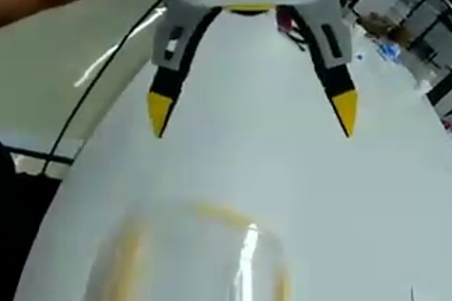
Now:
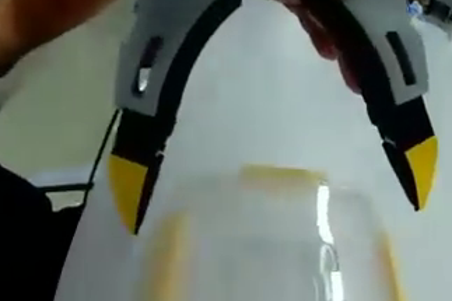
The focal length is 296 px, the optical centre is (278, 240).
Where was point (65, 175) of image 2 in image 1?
[30, 140]
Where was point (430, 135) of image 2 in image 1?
moved
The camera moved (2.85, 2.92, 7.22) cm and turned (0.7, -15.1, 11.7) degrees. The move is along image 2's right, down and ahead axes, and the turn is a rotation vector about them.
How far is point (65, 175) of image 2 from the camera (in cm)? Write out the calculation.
In image 1: (30, 140)
Lens distortion: too large to triangulate
Depth by eye ≈ 47.9 cm
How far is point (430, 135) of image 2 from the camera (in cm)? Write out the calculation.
In image 1: it moved, so can't triangulate
Depth by eye ≈ 13.0 cm
